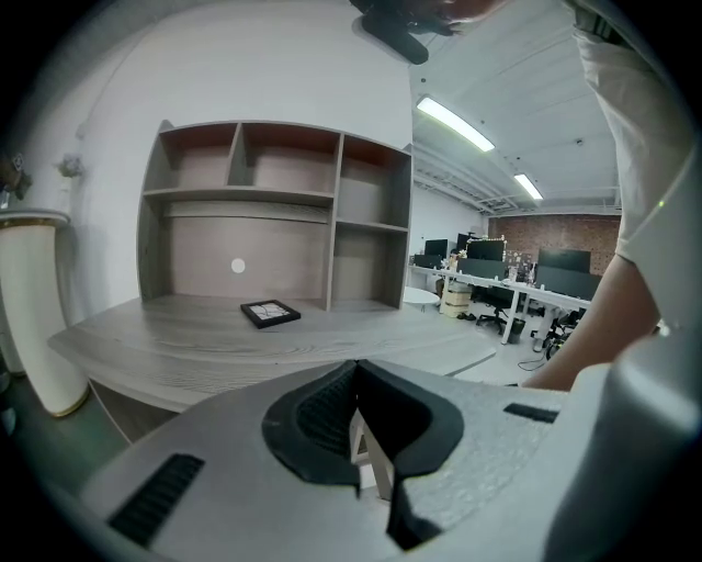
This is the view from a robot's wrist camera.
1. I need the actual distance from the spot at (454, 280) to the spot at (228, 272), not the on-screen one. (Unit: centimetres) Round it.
319 centimetres
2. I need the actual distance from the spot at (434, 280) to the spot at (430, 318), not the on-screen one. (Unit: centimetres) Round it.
396 centimetres
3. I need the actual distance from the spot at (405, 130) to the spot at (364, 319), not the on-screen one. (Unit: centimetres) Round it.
85 centimetres
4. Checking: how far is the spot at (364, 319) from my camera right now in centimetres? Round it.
46 centimetres
